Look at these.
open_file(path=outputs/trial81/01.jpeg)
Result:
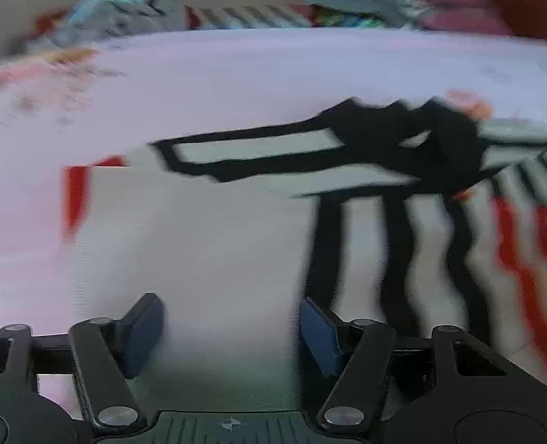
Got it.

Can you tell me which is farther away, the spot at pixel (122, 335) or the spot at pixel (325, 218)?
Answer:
It would be the spot at pixel (325, 218).
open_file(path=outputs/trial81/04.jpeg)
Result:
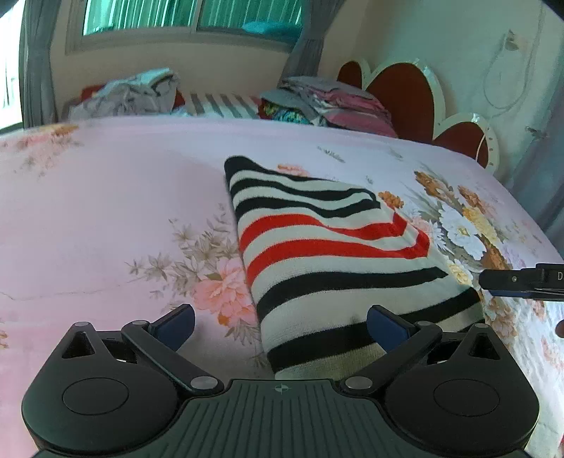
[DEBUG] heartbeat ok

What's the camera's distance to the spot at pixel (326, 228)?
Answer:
I'd say 24.9 cm.
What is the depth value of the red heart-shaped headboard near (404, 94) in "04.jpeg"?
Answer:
It's roughly 128.0 cm from the lens.
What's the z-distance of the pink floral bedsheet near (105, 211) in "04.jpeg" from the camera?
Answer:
Roughly 24.9 cm.
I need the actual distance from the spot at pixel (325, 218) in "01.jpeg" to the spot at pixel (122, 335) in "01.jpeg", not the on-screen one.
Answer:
Best guess: 12.8 cm.
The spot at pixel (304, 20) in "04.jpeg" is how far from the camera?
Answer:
138.0 cm, roughly.
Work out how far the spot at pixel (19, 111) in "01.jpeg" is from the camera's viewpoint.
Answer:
The depth is 27.4 cm.
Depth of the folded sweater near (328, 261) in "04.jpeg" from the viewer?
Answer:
21.4 cm or so.
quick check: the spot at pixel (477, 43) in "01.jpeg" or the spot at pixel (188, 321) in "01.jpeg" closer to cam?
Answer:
The spot at pixel (188, 321) in "01.jpeg" is nearer.
